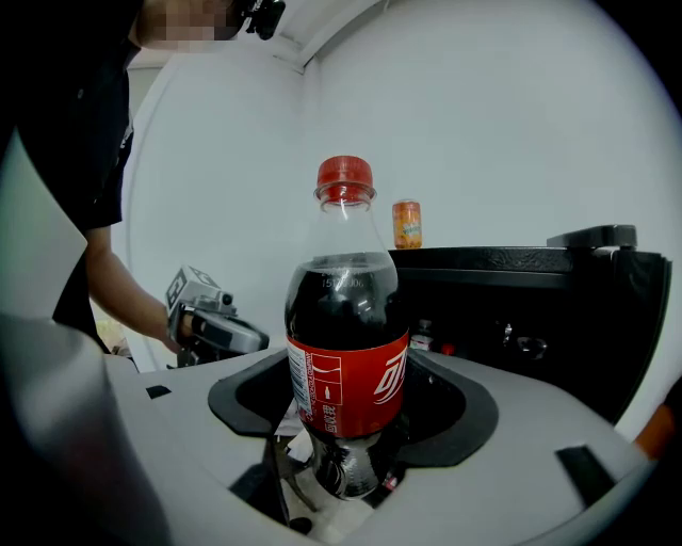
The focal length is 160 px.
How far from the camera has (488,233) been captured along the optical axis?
14.25 inches

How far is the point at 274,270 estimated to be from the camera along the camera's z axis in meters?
0.824

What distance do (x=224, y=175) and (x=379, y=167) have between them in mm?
743

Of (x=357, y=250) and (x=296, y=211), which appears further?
(x=296, y=211)

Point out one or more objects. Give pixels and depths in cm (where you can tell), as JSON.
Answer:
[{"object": "fridge", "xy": [522, 293]}, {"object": "bottle", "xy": [346, 332], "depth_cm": 7.2}]

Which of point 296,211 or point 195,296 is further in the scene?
point 296,211

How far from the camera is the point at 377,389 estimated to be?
0.075 meters

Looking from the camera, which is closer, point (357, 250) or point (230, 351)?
point (357, 250)

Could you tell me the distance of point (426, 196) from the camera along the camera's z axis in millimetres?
491

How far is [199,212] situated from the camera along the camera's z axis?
0.564 meters

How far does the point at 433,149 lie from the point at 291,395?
0.709m

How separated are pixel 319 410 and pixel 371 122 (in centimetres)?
94.2

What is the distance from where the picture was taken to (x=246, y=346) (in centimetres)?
16.1

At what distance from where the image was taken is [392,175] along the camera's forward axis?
569mm

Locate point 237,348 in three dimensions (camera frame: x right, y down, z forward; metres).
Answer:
(-0.125, 0.091, 0.159)

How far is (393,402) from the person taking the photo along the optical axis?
0.082 metres

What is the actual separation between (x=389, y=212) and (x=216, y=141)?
0.936 metres

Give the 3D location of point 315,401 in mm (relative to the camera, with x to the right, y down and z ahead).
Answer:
(-15, 74, 75)
